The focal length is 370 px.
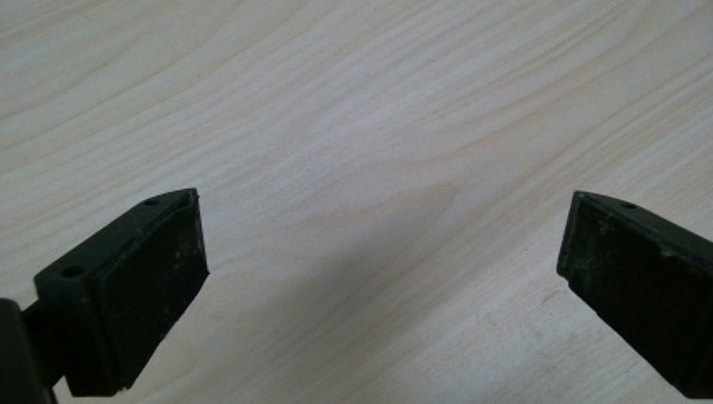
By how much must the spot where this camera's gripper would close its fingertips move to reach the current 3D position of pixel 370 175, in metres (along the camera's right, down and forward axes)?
(-0.003, -0.019, 0.048)

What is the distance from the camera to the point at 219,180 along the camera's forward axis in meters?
0.159

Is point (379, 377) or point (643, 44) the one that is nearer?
point (379, 377)

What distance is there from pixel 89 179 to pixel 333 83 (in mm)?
115

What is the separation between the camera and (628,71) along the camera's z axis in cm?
17.7

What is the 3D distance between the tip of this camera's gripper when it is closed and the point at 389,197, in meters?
0.047

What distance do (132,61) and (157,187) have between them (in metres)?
0.064

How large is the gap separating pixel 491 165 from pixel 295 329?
110 millimetres

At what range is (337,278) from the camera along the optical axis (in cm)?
15.1

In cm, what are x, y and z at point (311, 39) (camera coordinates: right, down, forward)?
(-2.2, -7.8, 17.6)

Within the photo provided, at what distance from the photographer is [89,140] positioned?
0.529ft

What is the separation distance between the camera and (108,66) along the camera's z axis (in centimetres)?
17.0

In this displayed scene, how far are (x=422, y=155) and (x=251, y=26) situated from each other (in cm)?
10.4

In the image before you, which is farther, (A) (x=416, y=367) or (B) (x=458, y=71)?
(B) (x=458, y=71)

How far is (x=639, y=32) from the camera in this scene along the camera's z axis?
0.182 m

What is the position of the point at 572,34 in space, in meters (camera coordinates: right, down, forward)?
(0.108, -0.084, 0.180)

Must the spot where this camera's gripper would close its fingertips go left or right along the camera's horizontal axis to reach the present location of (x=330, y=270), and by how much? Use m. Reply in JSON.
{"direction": "left", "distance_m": 0.020}

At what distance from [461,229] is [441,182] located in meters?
0.022

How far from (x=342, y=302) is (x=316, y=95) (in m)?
0.093

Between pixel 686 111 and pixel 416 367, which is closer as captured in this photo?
pixel 416 367

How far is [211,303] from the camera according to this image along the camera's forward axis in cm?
14.7

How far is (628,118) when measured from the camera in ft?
0.560

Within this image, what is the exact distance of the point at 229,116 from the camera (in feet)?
0.543

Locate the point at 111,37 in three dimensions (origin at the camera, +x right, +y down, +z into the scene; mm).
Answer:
(-117, -79, 173)

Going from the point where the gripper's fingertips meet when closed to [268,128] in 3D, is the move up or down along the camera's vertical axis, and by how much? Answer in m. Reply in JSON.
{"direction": "up", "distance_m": 0.041}
